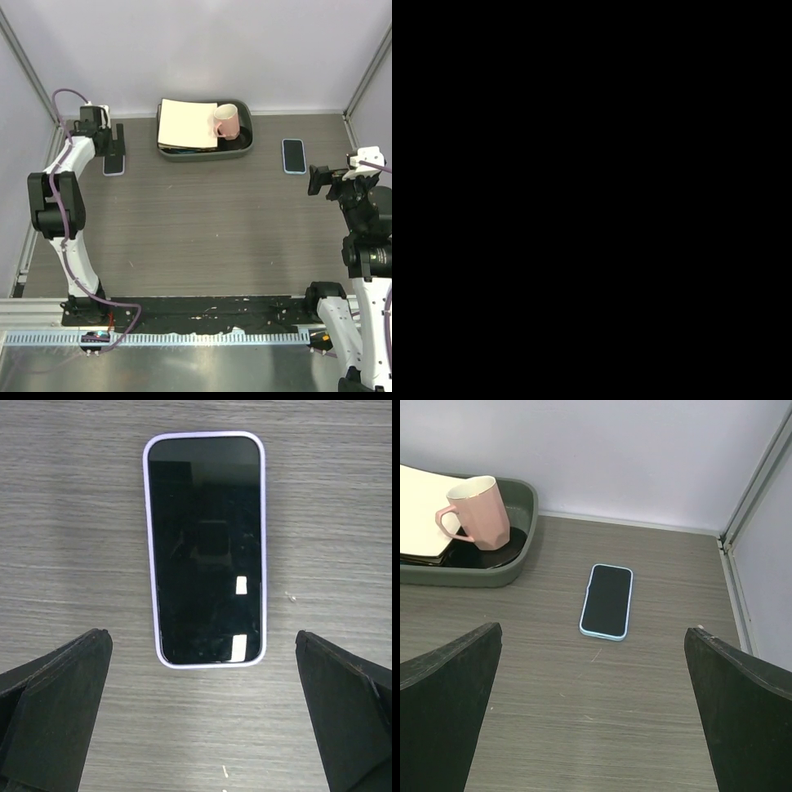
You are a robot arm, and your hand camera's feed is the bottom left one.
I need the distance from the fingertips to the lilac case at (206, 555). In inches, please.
3.0 inches

